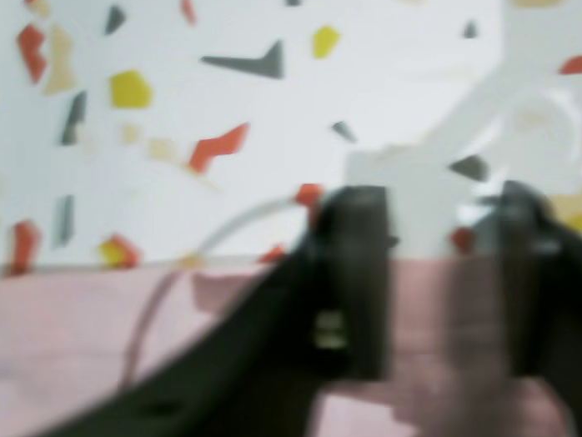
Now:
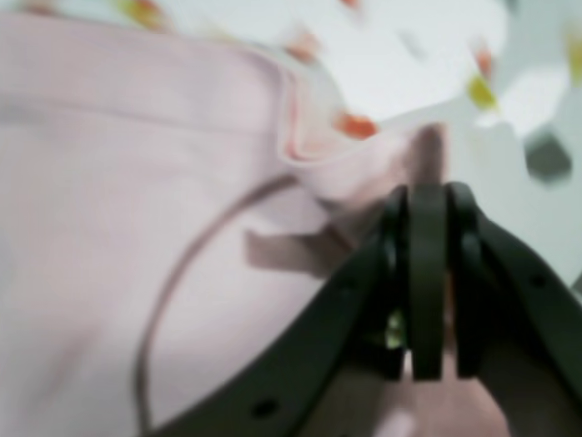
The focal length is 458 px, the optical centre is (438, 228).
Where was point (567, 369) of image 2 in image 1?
on the gripper
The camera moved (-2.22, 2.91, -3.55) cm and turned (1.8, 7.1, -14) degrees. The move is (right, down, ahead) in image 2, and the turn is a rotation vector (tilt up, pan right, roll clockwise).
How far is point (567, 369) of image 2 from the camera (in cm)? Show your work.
Match in image 1: it moves with the camera, so can't triangulate
Depth by eye ≈ 6.2 cm
